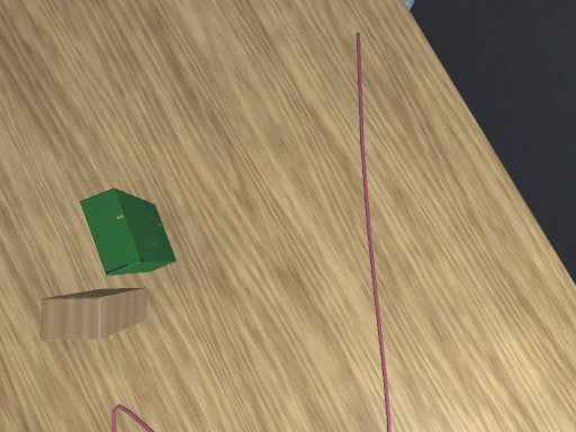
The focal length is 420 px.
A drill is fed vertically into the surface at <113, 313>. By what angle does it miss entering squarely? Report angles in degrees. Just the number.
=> 90
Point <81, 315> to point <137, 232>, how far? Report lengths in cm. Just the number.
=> 6
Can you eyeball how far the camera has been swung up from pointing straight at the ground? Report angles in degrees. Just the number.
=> 6
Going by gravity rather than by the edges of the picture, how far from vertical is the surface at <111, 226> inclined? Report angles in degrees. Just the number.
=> 90
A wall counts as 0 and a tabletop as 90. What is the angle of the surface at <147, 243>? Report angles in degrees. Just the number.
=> 0
